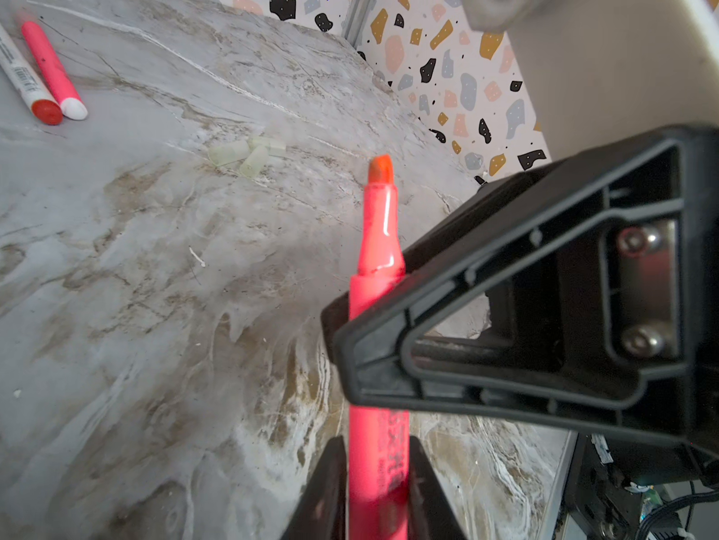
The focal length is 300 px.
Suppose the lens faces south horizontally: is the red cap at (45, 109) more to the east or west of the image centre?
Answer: east
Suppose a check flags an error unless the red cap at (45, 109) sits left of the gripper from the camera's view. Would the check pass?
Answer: yes
